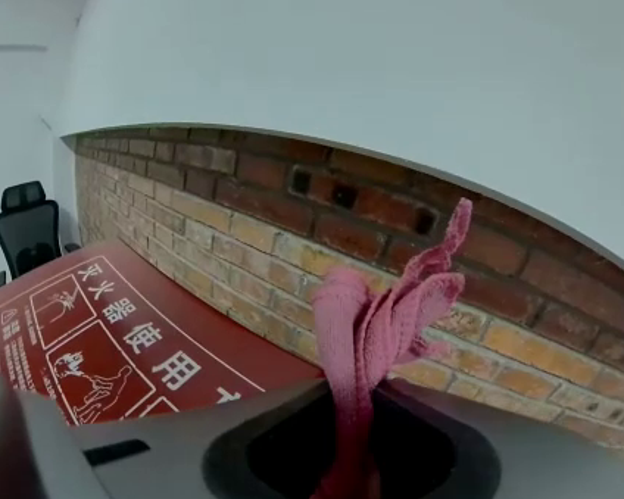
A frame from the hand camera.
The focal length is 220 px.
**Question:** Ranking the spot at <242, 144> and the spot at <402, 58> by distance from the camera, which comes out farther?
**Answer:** spot at <242, 144>

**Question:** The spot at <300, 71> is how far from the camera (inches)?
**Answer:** 7.1

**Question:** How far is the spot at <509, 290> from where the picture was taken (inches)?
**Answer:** 8.7

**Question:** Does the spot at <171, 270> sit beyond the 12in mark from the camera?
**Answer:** yes

